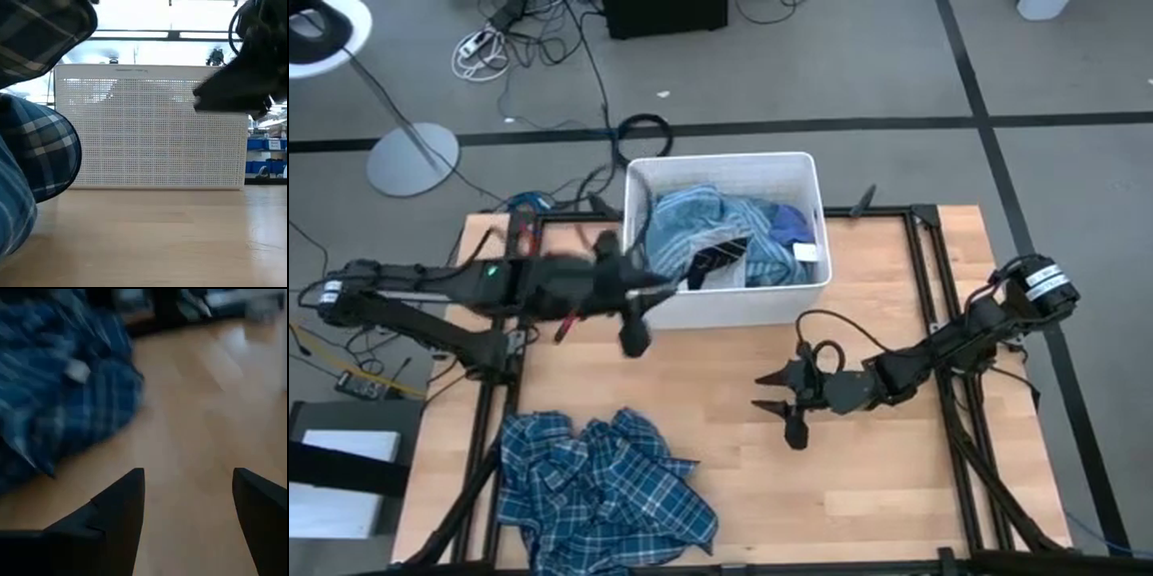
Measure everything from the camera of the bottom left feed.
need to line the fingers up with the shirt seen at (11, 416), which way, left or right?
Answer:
Left
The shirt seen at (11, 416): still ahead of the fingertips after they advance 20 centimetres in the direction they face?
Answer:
No
